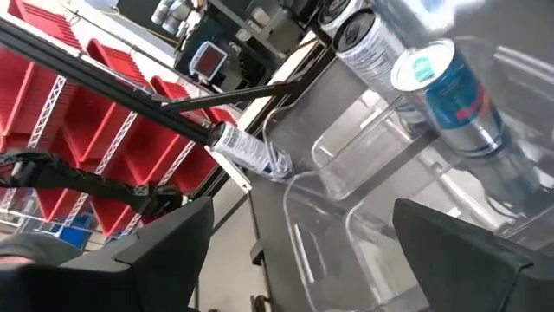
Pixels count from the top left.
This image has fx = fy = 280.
Is the white can at [234, 143] or the silver can at [368, 47] located farther from the gripper's fingertips? Format: JSON

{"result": "white can"}

With the camera as the reference point, is the white can at [234, 143] farther or closer than the blue-tabbed can at [434, 77]? Format: JSON

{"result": "farther"}

Should the blue-tabbed can at [434, 77] go down or up in the frame in order to reach the white can at [234, 143]? Format: JSON

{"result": "down"}

If the robot picked up the blue-tabbed can at [434, 77], would it need to carry it left or right to reach the white can at [234, 143]? Format: JSON

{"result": "left"}

